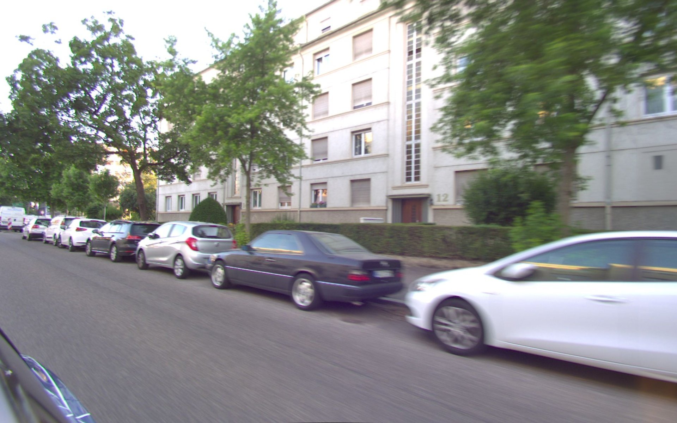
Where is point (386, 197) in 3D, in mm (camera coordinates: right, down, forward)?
(3042, -723, 20022)

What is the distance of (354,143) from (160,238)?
48.3 feet

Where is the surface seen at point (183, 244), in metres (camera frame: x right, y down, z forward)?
(-3.79, 0.83, 8.87)

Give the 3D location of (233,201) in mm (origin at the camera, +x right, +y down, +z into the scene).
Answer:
(-8754, -785, 31000)

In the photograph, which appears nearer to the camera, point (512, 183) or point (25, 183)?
point (512, 183)

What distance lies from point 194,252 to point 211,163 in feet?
26.7

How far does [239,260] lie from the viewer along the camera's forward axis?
23.6 feet

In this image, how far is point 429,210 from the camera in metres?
18.7

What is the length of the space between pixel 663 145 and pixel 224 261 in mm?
15484

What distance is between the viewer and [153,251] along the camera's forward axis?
9.85 metres

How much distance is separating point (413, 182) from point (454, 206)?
5098 millimetres

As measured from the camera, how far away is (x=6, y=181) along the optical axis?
3880cm

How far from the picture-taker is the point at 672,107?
1273cm

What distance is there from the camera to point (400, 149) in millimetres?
20185

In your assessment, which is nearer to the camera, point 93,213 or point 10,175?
point 10,175

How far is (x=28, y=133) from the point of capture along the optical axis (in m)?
20.4

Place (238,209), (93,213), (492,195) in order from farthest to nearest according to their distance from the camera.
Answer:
(93,213), (238,209), (492,195)

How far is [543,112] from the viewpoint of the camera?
217 inches

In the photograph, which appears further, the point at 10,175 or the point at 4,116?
the point at 10,175

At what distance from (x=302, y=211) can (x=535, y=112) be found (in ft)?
66.2

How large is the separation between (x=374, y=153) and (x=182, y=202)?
85.4ft

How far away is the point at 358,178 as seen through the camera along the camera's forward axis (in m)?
21.8

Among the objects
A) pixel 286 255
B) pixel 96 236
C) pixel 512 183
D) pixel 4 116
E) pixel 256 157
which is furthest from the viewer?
pixel 4 116
